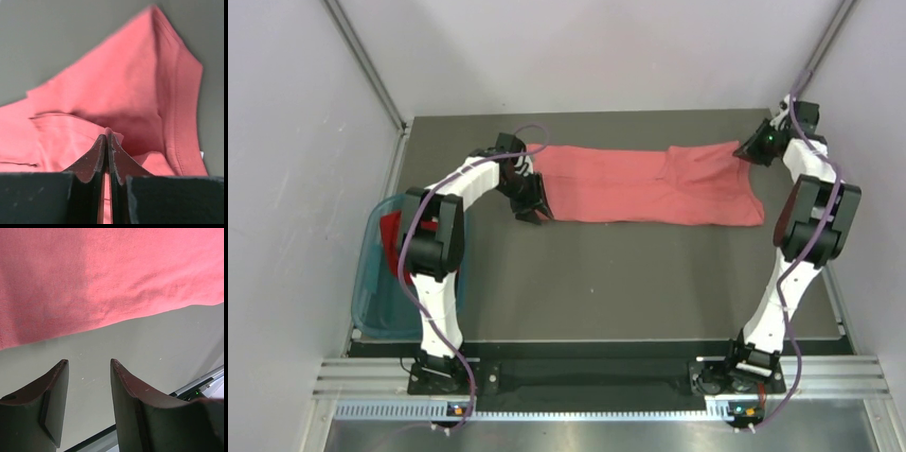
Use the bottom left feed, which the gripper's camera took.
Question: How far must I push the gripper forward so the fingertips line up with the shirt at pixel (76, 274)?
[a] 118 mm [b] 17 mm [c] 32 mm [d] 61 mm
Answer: c

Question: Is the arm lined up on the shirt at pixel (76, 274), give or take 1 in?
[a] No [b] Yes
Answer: a

